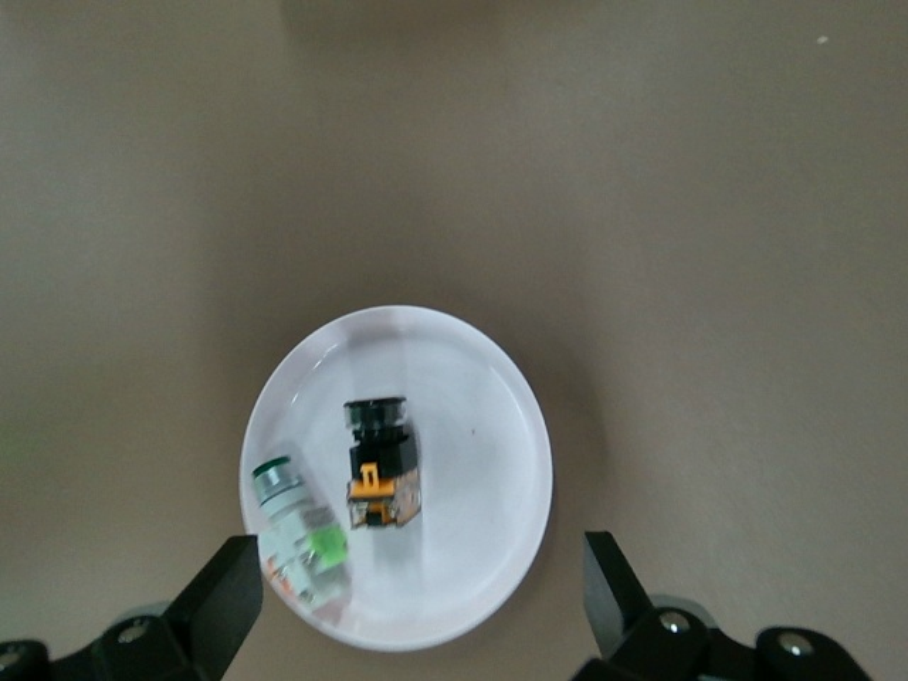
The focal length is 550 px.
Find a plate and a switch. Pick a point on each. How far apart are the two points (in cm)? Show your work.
Plate: at (498, 427), depth ~ 30.2 cm
Switch: at (380, 468), depth ~ 28.5 cm
Gap across the image ~ 6.5 cm
Depth gap = 30.2 - 28.5 = 1.7 cm
Distance = sqrt(gap across the image**2 + depth gap**2) = sqrt(6.5**2 + 1.7**2) = 6.7 cm
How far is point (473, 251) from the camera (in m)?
0.33
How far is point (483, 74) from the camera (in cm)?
34.9
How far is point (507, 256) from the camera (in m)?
0.32
